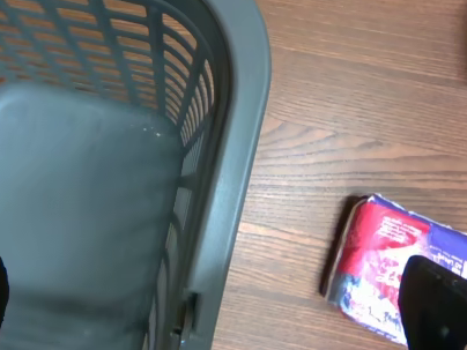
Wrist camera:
Determine the axial distance between the fingertips and the basket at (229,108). Give it in inches. A rough figure will do.
3 in
In which lateral direction, left or right, does the basket sit relative to the gripper?
right
